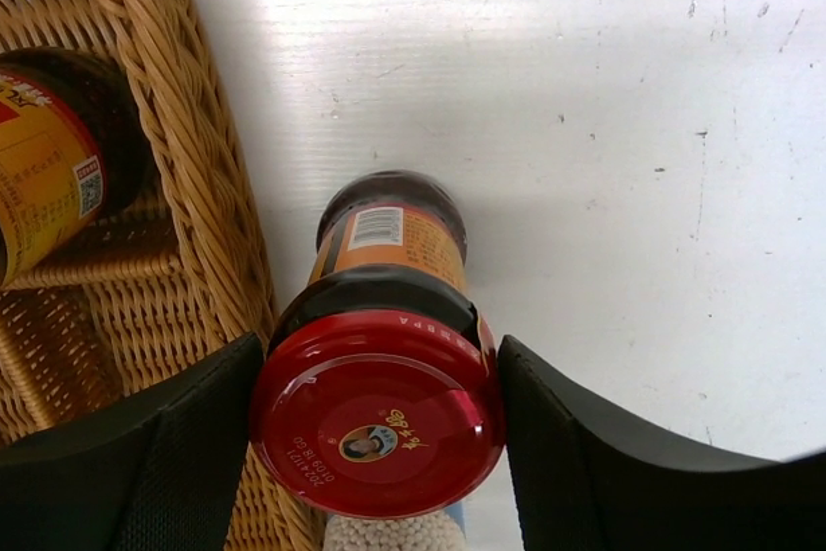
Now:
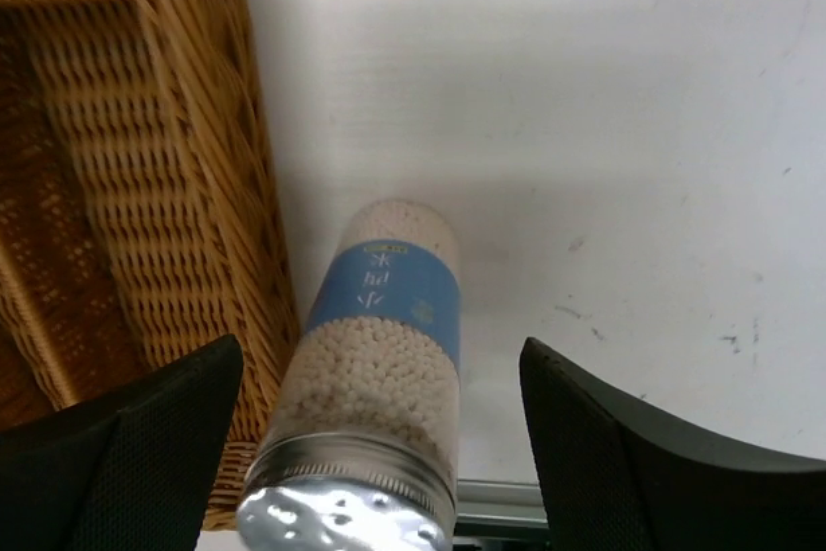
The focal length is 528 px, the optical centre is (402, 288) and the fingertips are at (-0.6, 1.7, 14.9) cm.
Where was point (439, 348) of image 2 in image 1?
[448, 517]
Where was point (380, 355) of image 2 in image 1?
[402, 537]
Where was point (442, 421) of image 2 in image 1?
out of view
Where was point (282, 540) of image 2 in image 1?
out of view
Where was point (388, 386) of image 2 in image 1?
out of view
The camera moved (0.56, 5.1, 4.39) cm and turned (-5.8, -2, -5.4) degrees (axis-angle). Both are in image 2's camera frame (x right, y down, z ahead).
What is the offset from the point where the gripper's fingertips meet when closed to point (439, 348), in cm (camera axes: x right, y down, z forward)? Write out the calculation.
Same point in image 1: (448, 517)
Lens distortion: small
Corrected for the turn = (448, 517) rotated by (5.8, 2, 5.4) degrees = (446, 461)
Disparity in y = 461 - 348 = 113 px
Pixels from centre = 461 - 288 = 173 px
Depth = (focal length * move down - pixels from centre * move ahead) / disparity = (528 * 5.1 - 173 * 4.39) / 113 = (2692.8 - 759.47) / 113 = 1933.33 / 113 = 17.1 cm
Right of the camera = (x - centre x) * depth / focal length = (439 - 402) * 17.1 / 528 = 1.2 cm
Down from the camera = (y - centre y) * depth / focal length = (348 - 288) * 17.1 / 528 = 1.9 cm
Offset = (right, down, depth) - fingertips = (1.2, 1.9, 17.1) - (-0.6, 1.7, 14.9) = (1.8, 0.2, 2.2) cm
Would the fingertips close on that exact spot? no
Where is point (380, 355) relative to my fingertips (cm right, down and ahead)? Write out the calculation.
Same point in image 1: (402, 537)
Lens distortion: small
Corrected for the turn = (402, 537) rotated by (5.8, 2, 5.4) degrees = (400, 474)
Disparity in y = 474 - 355 = 119 px
Pixels from centre = 474 - 288 = 186 px
Depth = (focal length * move down - pixels from centre * move ahead) / disparity = (528 * 5.1 - 186 * 4.39) / 119 = (2692.8 - 816.54) / 119 = 1876.26 / 119 = 15.8 cm
Right of the camera = (x - centre x) * depth / focal length = (380 - 402) * 15.8 / 528 = -0.7 cm
Down from the camera = (y - centre y) * depth / focal length = (355 - 288) * 15.8 / 528 = 2.0 cm
Offset = (right, down, depth) - fingertips = (-0.7, 2.0, 15.8) - (-0.6, 1.7, 14.9) = (-0.1, 0.3, 0.9) cm
Would the fingertips close on that exact spot? yes
